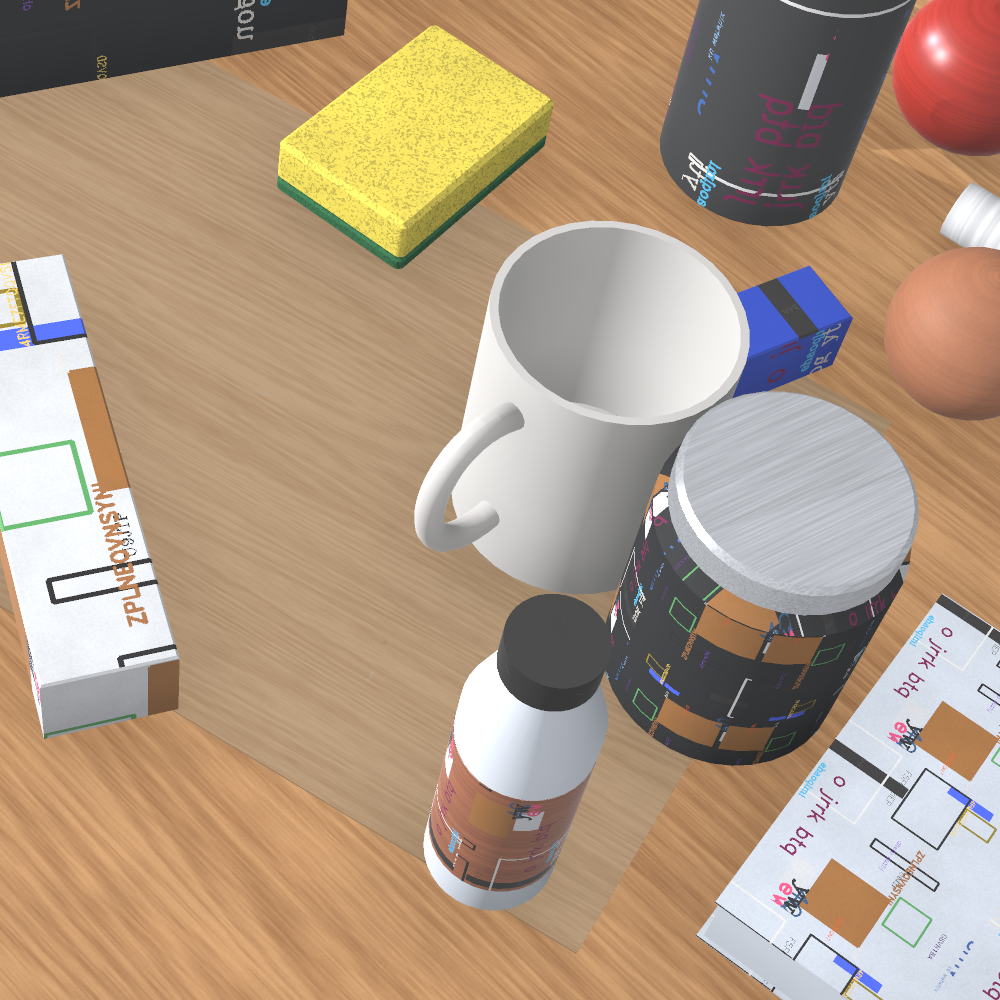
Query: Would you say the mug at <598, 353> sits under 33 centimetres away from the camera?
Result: no
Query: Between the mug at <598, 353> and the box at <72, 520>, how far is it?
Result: approx. 20.2 centimetres
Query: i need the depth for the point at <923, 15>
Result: approx. 84.2 centimetres
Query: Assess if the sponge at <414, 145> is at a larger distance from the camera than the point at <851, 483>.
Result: yes
